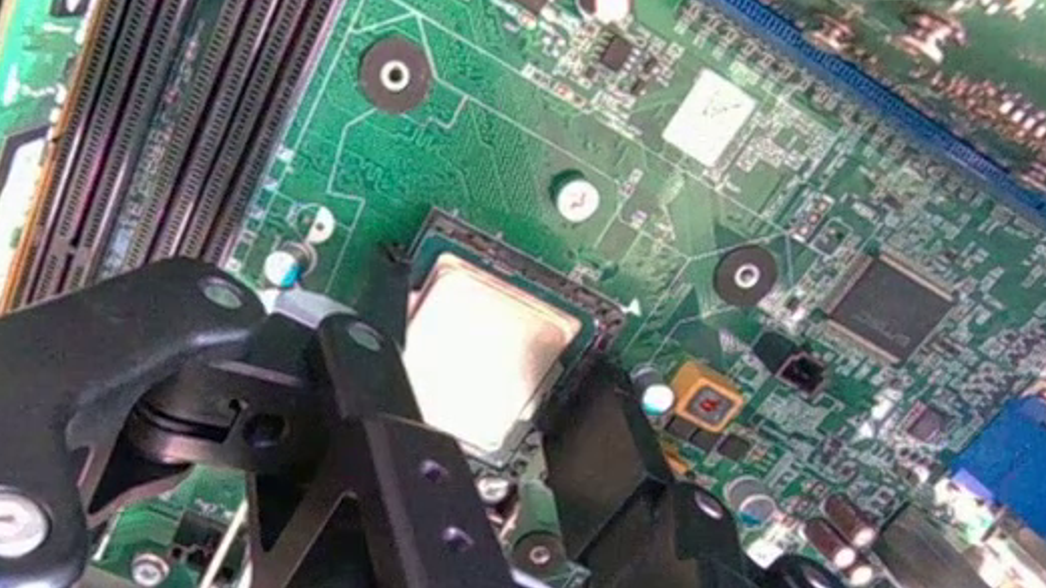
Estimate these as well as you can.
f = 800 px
Let's figure out how wide the white label at pixel column 715, row 109 is.
11 millimeters.
What's the z-distance of the white label at pixel column 715, row 109 from the camera?
138 millimeters.
